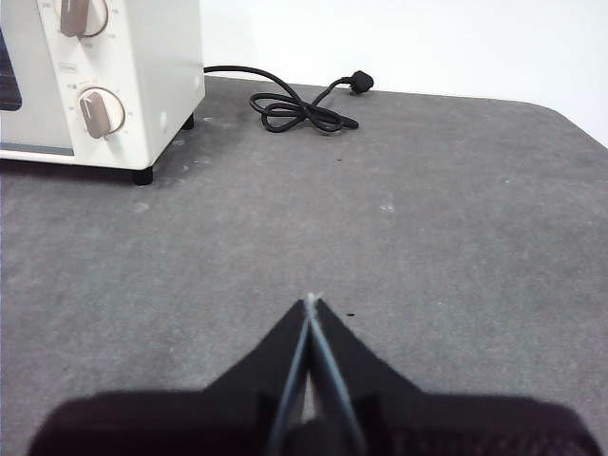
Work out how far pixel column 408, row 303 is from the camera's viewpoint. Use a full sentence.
The photo places pixel column 408, row 303 at a depth of 0.304 metres.
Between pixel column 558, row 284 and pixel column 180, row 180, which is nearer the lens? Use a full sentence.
Of the two, pixel column 180, row 180 and pixel column 558, row 284, the one nearest the camera is pixel column 558, row 284.
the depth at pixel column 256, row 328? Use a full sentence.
The distance between the lens and pixel column 256, row 328 is 0.274 metres.
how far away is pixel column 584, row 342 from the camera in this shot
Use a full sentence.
The scene depth at pixel column 584, row 342 is 0.287 metres.
